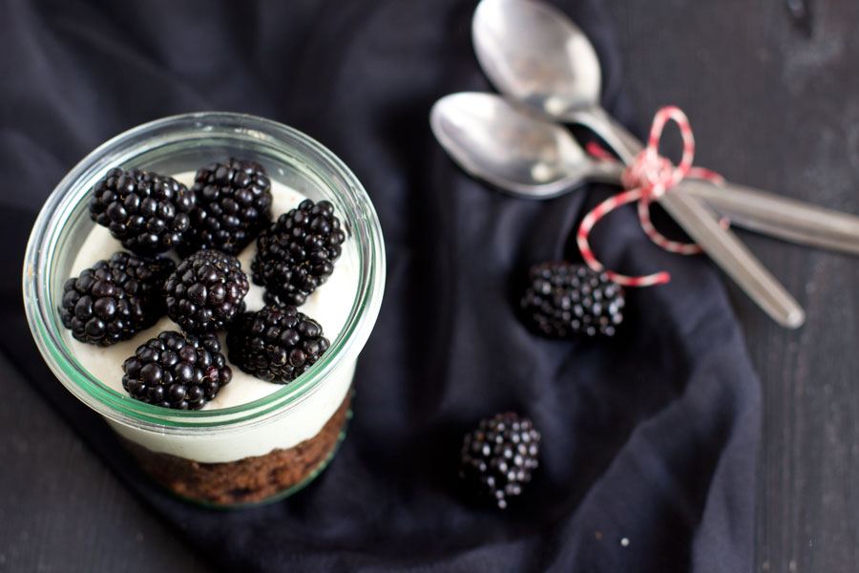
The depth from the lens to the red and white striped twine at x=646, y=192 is thirty-one centimetres.
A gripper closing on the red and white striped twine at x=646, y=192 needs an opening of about four centimetres.
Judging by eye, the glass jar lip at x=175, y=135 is twenty-five centimetres from the camera.
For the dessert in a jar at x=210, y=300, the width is seven centimetres.
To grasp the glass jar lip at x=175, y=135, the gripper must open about seven centimetres.
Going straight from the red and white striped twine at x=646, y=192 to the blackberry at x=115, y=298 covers fifteen centimetres.
